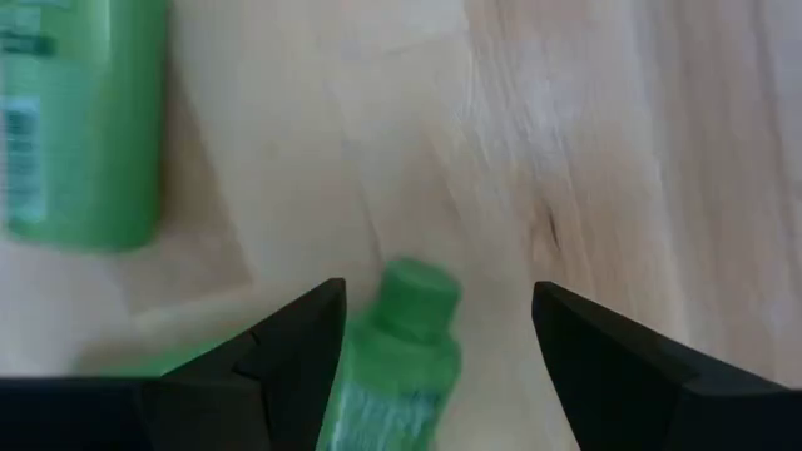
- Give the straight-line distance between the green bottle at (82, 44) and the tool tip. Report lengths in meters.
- 0.111 meters.
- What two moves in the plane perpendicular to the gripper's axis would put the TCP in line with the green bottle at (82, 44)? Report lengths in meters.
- 0.090 meters to the left, then 0.063 meters up.
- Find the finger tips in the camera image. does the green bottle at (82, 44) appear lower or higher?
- Higher.
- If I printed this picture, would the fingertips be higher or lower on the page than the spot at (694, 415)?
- Higher.
